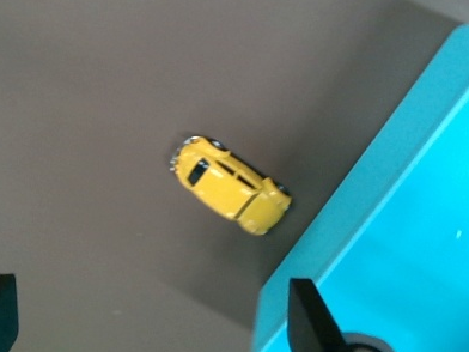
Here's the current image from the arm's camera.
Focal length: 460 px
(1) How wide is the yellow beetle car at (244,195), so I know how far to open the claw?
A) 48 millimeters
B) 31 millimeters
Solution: A
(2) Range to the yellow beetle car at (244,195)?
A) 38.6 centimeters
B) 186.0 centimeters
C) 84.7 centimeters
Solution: A
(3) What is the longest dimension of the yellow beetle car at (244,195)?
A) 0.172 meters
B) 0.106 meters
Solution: B
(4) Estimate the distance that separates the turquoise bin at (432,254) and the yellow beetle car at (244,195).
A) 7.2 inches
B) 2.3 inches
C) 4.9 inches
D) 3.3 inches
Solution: A
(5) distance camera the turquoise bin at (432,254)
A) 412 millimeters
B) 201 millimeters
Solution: A
